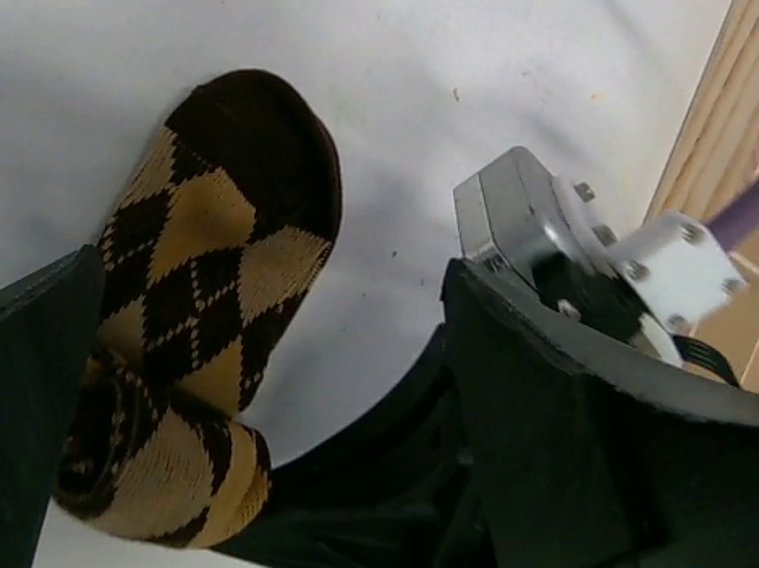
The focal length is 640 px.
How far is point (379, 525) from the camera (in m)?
0.198
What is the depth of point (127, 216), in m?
0.198
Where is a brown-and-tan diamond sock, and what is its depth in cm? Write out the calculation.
Pixel: (219, 238)
Opposite edges: (138, 537), (263, 71)
Apparent size = sqrt((263 - 138)^2 + (537 - 71)^2) = 482 px
True size ≈ 14.7 cm
Distance from the camera = focal length * true size / apparent size = 640 * 14.7 / 482 = 19.5 cm
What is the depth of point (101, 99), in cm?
19.5
